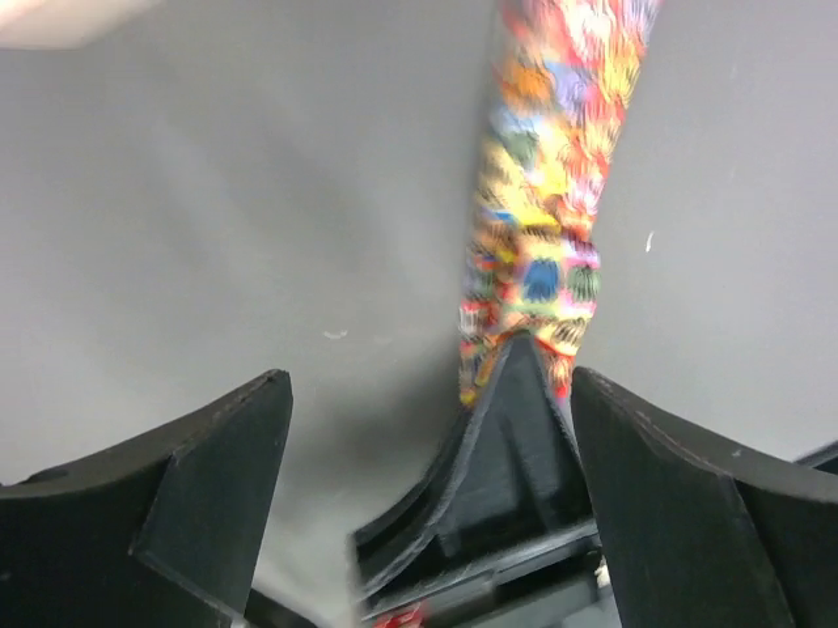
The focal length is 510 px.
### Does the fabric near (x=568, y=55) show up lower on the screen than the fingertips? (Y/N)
N.

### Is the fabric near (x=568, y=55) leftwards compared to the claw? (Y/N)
N.

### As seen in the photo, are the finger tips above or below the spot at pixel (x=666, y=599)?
Above.

